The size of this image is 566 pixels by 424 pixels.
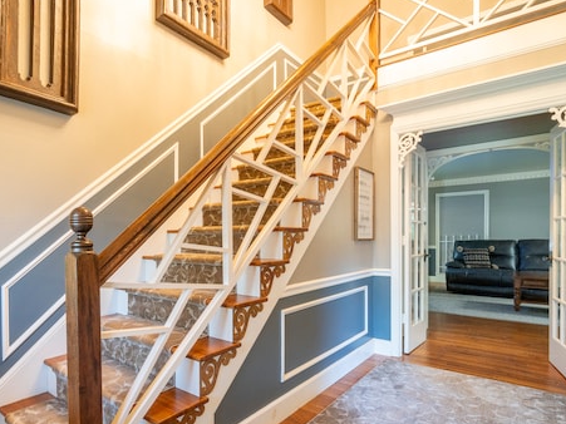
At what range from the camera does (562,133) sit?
324 centimetres

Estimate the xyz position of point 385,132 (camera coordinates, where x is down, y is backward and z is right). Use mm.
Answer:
(-716, -3443, 906)

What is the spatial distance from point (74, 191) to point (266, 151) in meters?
1.14

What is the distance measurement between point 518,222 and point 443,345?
6048 millimetres

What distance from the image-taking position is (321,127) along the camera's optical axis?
2.44 meters

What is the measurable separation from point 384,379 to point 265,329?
1.34 meters

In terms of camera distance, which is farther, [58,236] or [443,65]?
[443,65]

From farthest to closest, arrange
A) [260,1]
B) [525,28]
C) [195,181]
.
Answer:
[260,1] → [525,28] → [195,181]

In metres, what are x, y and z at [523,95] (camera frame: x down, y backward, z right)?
(-0.83, -2.91, 1.72)

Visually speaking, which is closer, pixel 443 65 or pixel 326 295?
pixel 326 295

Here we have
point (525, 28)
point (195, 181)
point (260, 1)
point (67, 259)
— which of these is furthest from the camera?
point (260, 1)

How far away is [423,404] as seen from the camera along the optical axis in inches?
93.2

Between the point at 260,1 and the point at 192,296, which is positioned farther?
the point at 260,1

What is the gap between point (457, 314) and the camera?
17.2 feet

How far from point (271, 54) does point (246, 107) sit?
2.51 feet

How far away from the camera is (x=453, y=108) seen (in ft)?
10.3

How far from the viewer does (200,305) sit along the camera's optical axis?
5.49 feet

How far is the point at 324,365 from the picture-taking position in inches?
99.6

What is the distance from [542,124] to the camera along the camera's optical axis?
4100 mm

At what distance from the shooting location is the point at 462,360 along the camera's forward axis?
10.7ft

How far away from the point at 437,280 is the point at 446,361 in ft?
20.5

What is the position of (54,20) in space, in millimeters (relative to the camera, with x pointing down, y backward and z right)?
(-1046, -1845, -1257)

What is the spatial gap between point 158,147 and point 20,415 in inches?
69.3
